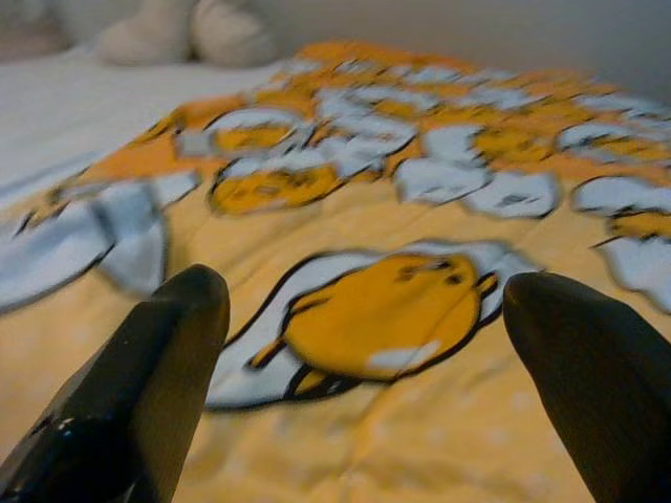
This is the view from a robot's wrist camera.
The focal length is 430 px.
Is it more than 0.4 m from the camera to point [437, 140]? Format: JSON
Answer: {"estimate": true}
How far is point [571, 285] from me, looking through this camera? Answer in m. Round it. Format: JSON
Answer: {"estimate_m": 0.09}
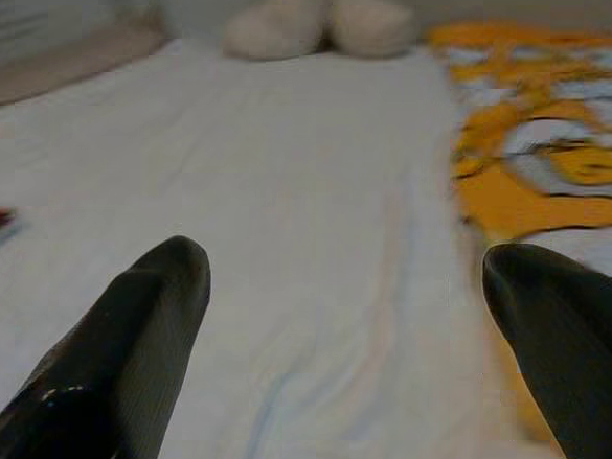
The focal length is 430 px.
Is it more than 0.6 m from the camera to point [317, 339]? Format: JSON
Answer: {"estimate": false}
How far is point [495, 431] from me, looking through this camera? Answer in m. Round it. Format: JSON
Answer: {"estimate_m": 0.23}
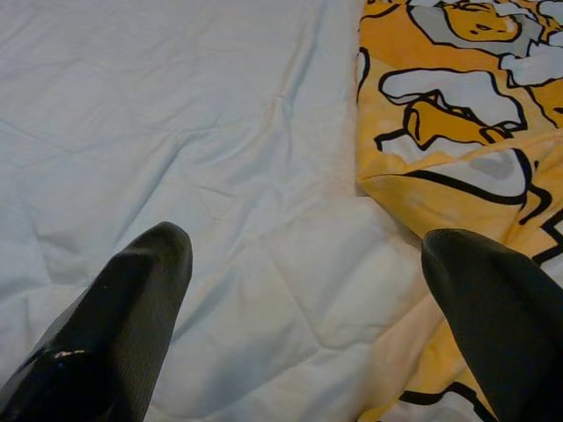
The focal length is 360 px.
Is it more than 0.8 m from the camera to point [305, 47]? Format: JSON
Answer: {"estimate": false}
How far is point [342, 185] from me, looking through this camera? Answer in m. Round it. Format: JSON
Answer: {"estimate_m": 0.27}
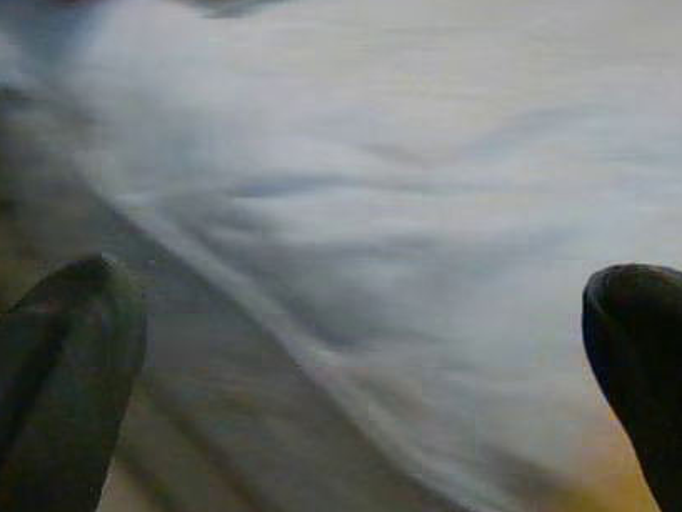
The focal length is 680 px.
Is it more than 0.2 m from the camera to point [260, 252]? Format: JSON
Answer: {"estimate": true}
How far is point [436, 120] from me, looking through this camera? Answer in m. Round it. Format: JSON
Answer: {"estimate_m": 0.40}
